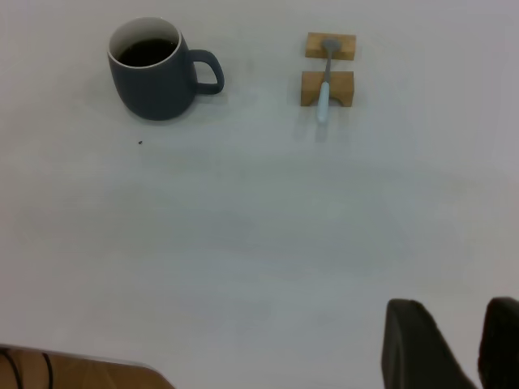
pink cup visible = no
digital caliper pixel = not in this picture
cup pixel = (154, 85)
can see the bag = no
